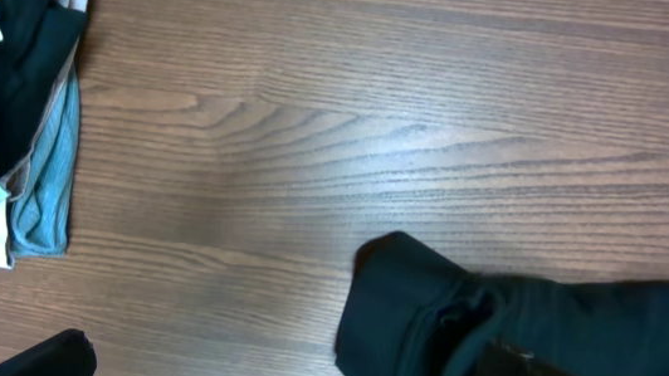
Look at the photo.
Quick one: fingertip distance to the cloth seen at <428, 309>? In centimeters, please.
24.7
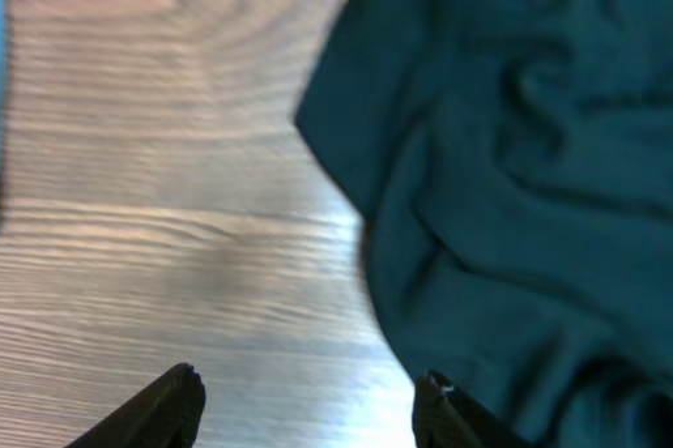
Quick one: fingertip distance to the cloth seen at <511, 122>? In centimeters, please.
20.4
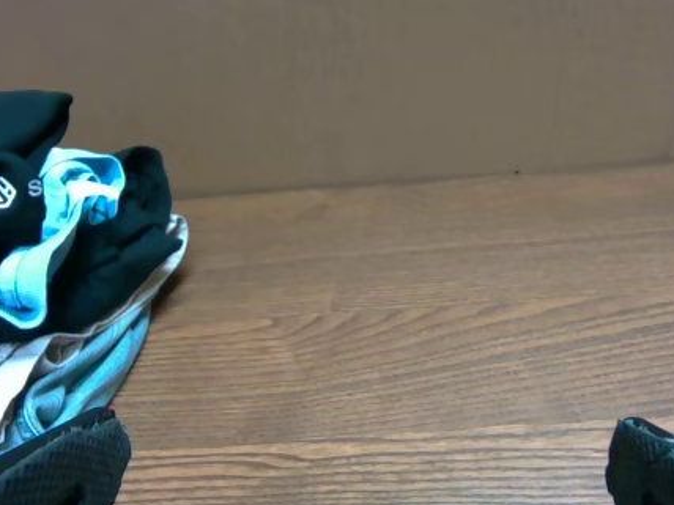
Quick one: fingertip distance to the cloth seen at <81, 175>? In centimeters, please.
34.1
